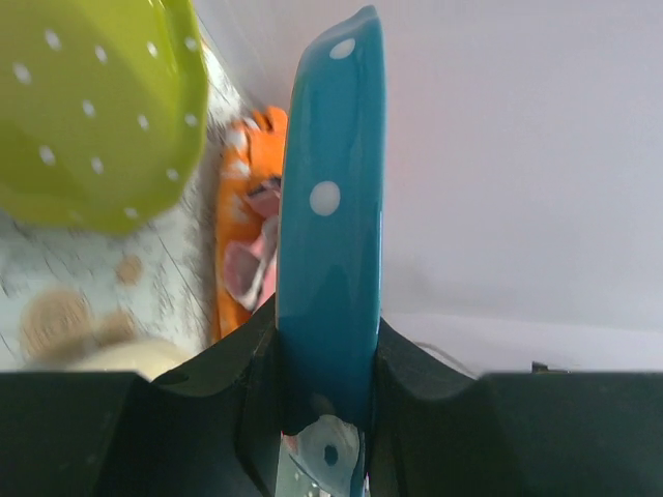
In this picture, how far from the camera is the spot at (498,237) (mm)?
About 642 millimeters.
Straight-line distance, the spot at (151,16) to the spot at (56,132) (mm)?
About 108 millimeters.
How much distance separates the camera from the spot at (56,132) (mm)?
About 199 millimeters.
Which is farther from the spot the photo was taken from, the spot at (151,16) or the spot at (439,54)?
The spot at (439,54).
